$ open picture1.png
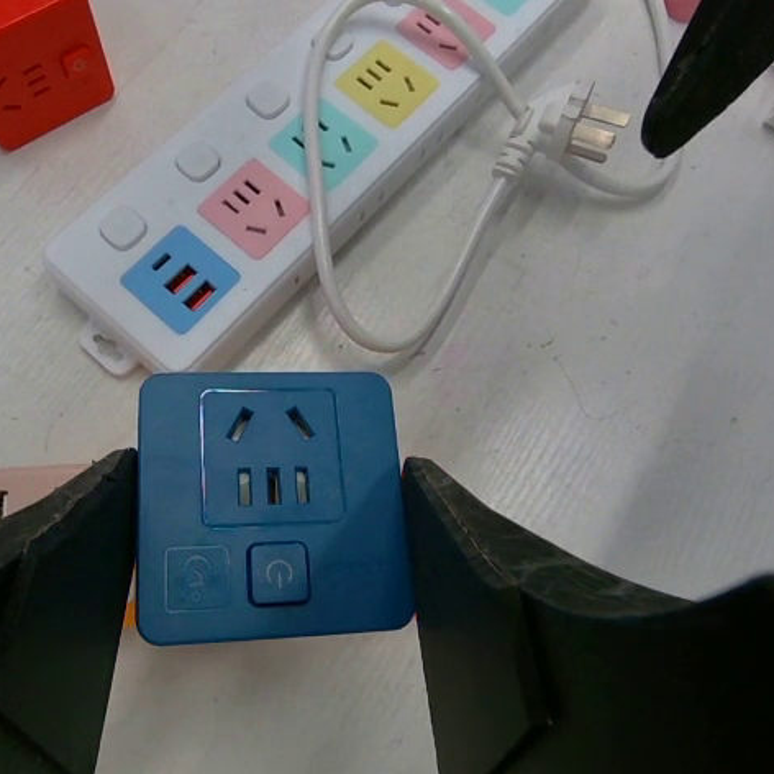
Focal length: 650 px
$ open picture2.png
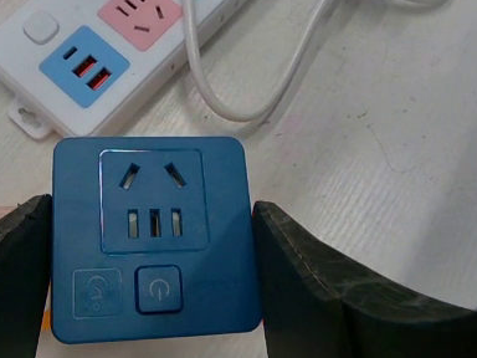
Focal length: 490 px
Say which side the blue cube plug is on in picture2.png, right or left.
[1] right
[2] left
[2] left
